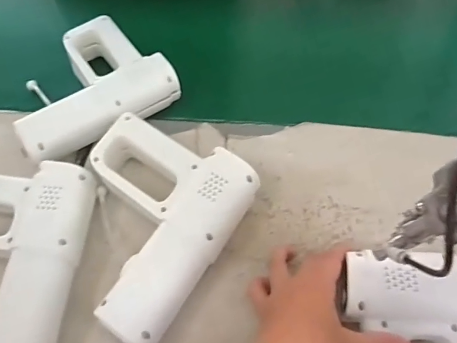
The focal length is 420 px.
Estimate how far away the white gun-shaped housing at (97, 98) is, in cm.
58.1
